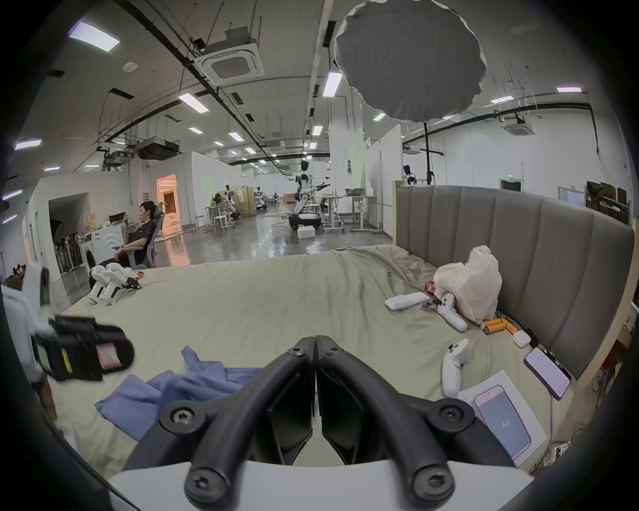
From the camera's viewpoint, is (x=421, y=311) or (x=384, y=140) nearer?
(x=421, y=311)

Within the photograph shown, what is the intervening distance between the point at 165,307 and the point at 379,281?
80.4 centimetres

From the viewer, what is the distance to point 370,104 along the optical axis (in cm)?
88.4

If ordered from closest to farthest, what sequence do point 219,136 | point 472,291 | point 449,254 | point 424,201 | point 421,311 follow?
point 472,291 < point 421,311 < point 449,254 < point 424,201 < point 219,136

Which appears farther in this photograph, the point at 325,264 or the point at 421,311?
the point at 325,264

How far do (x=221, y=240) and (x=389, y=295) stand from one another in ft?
14.189

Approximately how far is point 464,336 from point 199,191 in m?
7.528

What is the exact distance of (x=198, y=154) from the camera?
213.47 inches

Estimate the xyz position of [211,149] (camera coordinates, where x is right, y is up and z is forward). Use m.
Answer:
(-4.385, 4.288, 6.039)

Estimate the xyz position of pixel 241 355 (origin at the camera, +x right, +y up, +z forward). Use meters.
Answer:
(-0.177, -0.225, 0.368)

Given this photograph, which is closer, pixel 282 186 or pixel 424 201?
pixel 424 201

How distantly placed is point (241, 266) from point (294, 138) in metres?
7.516

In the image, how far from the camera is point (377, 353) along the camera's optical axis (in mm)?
362

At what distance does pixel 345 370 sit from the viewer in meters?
0.068

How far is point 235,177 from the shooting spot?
21.538 ft

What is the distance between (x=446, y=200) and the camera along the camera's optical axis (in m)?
0.606

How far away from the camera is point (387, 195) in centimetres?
300.4

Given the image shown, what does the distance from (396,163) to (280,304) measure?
2.669m

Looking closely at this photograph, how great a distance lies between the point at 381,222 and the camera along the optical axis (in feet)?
11.384

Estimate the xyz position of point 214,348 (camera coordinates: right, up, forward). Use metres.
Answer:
(-0.257, -0.225, 0.381)

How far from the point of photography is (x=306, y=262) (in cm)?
90.8

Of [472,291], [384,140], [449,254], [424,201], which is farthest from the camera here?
[384,140]

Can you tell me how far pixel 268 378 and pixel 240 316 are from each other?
51.9 centimetres
